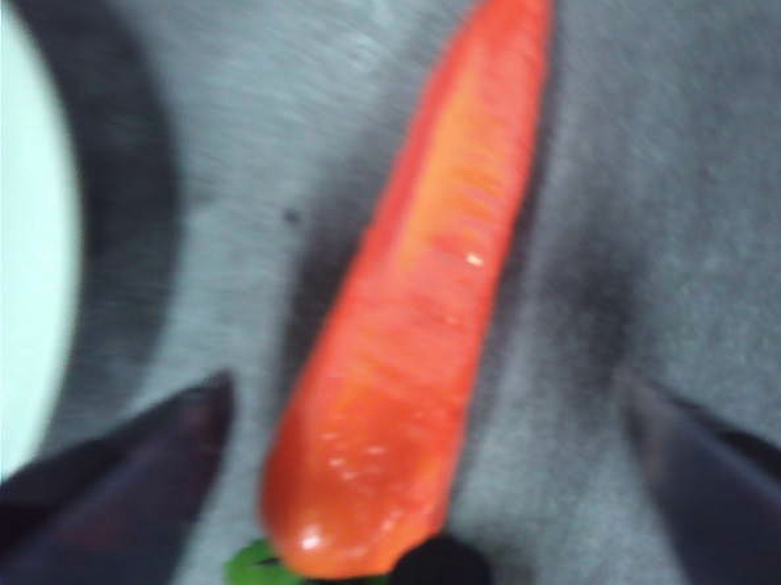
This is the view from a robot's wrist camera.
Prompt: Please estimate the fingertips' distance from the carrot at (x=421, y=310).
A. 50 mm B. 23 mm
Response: B. 23 mm

